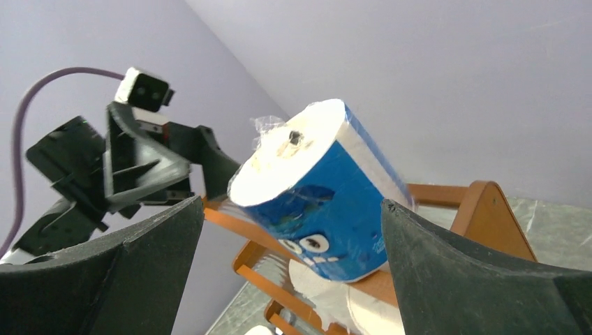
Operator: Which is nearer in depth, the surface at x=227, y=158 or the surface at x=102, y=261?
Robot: the surface at x=102, y=261
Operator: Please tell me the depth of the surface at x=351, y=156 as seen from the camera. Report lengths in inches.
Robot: 7.5 inches
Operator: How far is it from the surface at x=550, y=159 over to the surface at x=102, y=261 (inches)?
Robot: 20.6 inches
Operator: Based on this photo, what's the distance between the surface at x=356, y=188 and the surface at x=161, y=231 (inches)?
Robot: 4.9 inches
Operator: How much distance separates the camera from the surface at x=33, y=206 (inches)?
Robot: 24.6 inches
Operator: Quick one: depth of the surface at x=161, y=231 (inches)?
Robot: 4.2 inches
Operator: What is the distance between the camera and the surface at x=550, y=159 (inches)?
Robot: 16.4 inches
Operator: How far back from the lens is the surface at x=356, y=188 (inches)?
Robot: 7.8 inches
